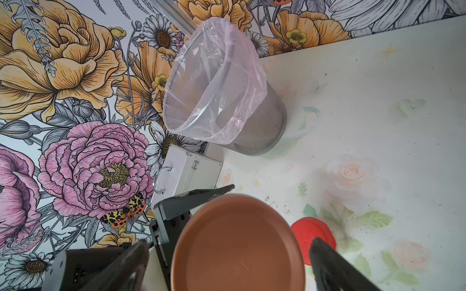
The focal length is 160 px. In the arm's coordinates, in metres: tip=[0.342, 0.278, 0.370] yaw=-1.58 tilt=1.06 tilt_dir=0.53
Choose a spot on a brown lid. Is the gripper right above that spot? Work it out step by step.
Brown lid: pixel (238, 251)
Spot straight below the gripper: (239, 243)
Offset right in the image ≈ -0.001 m
Offset up in the image ≈ -0.004 m
Image right, in the arm's axes = (cos(yaw), sin(yaw)) = (cos(-1.58), sin(-1.58)) = (-0.009, -1.000)
Image up, in the arm's axes = (-sin(yaw), cos(yaw)) = (1.000, -0.009)
Move = offset right × image right + offset up × image up = -0.001 × (-0.009, -1.000) + (-0.004) × (1.000, -0.009) = (-0.004, 0.001) m
Goal = tip + move = (0.342, 0.278) + (-0.004, 0.001) = (0.338, 0.279) m
Length of the move = √((-0.004)² + 0.001²) = 0.004 m
Lined up (within 0.02 m)? 0.004 < 0.02, so yes
